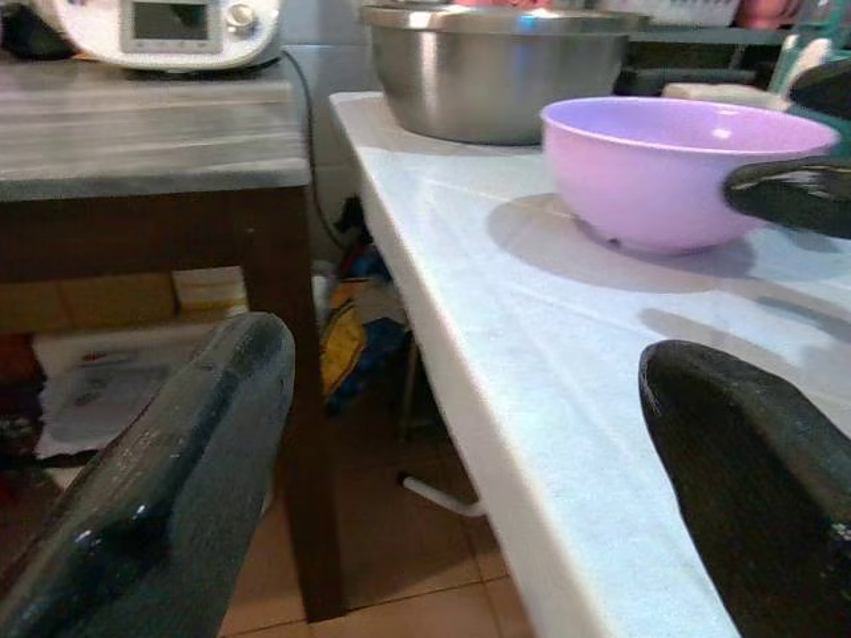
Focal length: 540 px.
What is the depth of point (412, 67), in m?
0.462
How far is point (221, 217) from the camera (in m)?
0.429
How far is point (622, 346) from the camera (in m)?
0.216
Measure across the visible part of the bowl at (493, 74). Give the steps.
Actual size ≈ 21.9 cm
Opposite edges: (377, 70), (614, 80)
Size in pixels = √((614 − 377)² + (80 − 70)²) = 237 px
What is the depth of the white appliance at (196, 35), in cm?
65.7
